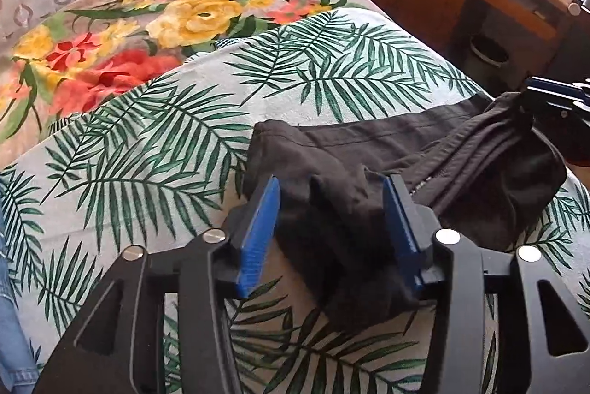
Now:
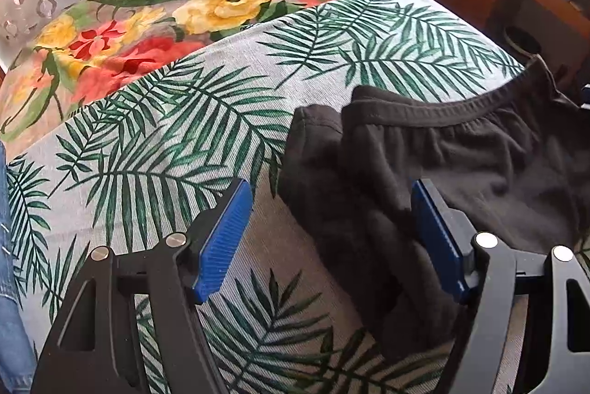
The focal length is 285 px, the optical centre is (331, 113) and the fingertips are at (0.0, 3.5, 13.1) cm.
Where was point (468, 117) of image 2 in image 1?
[412, 128]
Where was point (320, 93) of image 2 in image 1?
[278, 109]
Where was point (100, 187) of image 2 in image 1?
[89, 193]
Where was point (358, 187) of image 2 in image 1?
[313, 188]
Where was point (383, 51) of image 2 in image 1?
[336, 70]
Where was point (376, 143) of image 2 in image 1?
[327, 151]
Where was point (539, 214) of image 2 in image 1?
[474, 213]
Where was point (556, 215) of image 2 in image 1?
[490, 214]
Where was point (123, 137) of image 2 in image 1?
[108, 149]
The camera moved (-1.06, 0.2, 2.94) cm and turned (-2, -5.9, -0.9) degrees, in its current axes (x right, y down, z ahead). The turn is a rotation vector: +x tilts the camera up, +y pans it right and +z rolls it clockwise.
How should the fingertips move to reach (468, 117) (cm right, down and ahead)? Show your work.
In image 1: (412, 128)
Lens distortion: too large to triangulate
Depth ≈ 15.9 cm
Right of the camera ≈ 8.3 cm
Down from the camera ≈ 0.2 cm
From the fingertips = (right, down, depth) - fingertips = (8.3, 0.2, 15.9) - (0.0, 3.5, 13.1) = (8.3, -3.3, 2.8) cm
Between the fingers? no
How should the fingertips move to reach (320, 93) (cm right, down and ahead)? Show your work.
In image 1: (278, 109)
Lens distortion: too large to triangulate
Depth ≈ 19.5 cm
Right of the camera = (x - centre x) · depth / focal length = (320 - 331) · 19.5 / 285 = -0.8 cm
Down from the camera = (y - centre y) · depth / focal length = (93 - 113) · 19.5 / 285 = -1.4 cm
From the fingertips = (right, down, depth) - fingertips = (-0.8, -1.4, 19.5) - (0.0, 3.5, 13.1) = (-0.8, -4.9, 6.4) cm
Between the fingers? no
